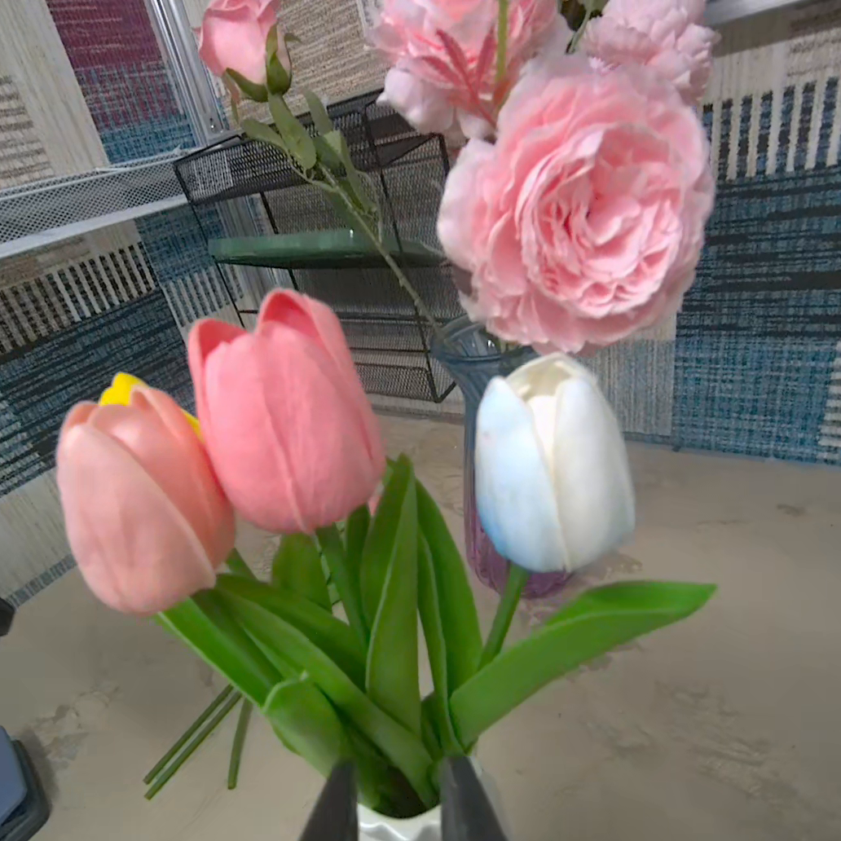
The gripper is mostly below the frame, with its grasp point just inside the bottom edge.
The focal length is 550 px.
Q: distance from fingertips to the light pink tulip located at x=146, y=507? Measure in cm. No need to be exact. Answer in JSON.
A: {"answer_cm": 7}
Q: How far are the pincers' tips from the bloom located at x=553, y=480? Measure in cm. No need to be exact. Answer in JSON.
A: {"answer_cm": 6}
